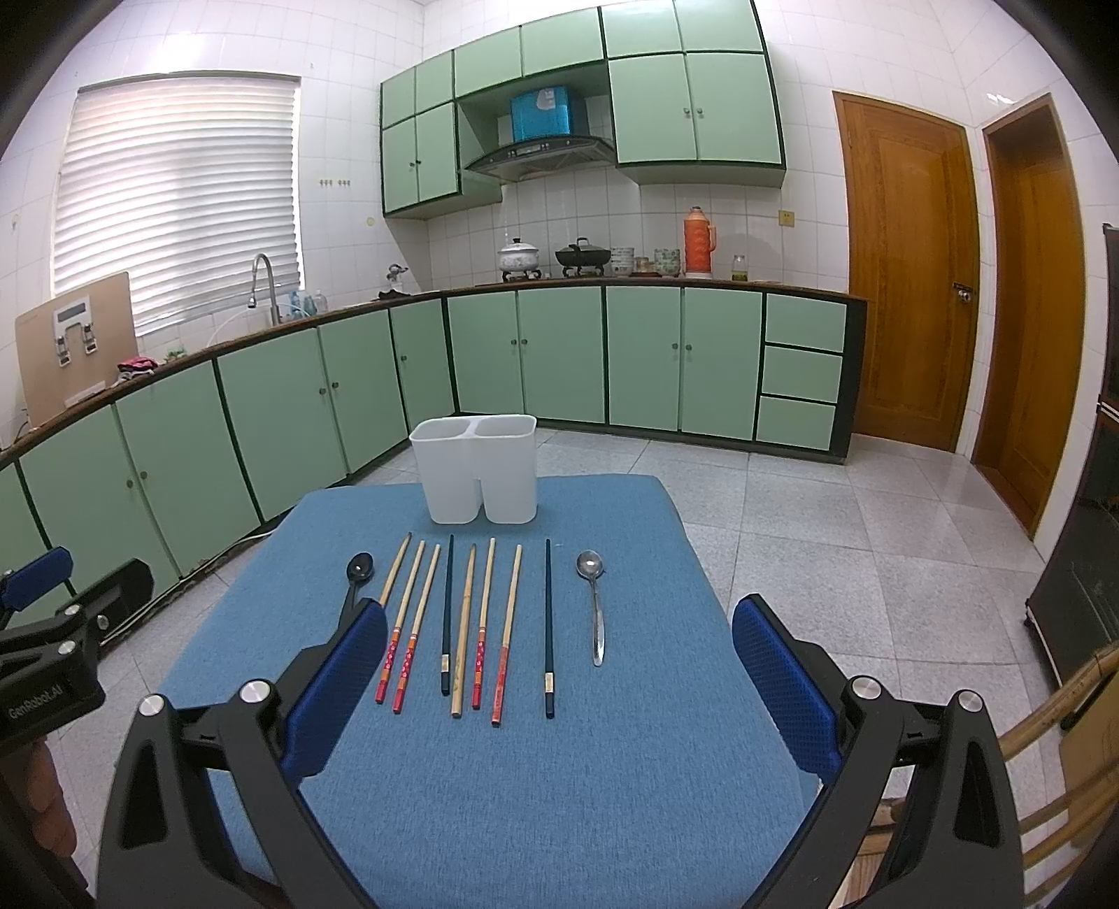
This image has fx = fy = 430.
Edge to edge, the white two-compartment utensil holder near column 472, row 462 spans 14.2 cm.
